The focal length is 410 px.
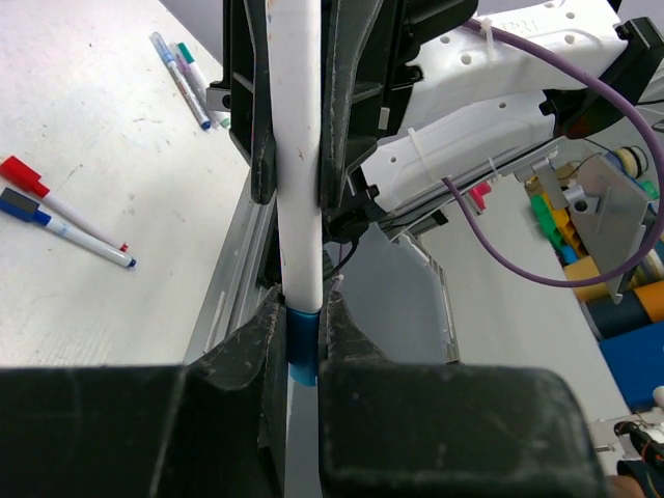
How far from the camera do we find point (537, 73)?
1.060 feet

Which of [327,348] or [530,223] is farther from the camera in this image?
[530,223]

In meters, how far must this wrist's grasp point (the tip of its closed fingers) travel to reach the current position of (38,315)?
0.23

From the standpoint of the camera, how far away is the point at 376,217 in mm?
482

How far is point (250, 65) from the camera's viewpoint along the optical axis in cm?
15.5

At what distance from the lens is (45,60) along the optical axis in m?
0.37

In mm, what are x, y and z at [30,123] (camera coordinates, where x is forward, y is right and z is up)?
(332, -242, 106)

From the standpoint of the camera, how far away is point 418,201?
79.4 centimetres

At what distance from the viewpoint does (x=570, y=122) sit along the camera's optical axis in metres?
0.39

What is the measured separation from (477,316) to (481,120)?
2.01 metres

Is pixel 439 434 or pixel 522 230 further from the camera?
pixel 522 230

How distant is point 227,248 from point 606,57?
38.8cm

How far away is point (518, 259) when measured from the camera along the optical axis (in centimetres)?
242.5

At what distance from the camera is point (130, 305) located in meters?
0.33

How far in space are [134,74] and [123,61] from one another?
16 mm

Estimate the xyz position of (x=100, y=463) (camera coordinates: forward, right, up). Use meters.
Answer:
(0.030, -0.016, -0.015)

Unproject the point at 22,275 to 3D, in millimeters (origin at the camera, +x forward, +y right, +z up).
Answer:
(280, -210, -16)

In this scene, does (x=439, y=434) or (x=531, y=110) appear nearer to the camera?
(x=439, y=434)

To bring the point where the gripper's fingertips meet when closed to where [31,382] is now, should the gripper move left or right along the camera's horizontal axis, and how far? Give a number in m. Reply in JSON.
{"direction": "left", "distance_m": 0.019}

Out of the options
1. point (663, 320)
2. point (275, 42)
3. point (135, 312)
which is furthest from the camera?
point (663, 320)

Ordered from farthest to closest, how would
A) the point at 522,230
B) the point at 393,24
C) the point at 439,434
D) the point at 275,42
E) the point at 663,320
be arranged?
the point at 522,230 > the point at 663,320 > the point at 393,24 > the point at 275,42 > the point at 439,434

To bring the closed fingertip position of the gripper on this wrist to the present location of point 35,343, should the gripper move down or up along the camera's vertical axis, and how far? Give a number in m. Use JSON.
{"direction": "down", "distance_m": 0.044}

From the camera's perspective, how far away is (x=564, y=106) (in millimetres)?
377

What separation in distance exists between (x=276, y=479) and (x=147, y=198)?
370 mm

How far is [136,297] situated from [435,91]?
0.29 metres

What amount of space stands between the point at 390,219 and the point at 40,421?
811 millimetres

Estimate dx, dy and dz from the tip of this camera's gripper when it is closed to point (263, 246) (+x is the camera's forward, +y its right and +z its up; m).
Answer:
(0.354, -0.070, 0.025)
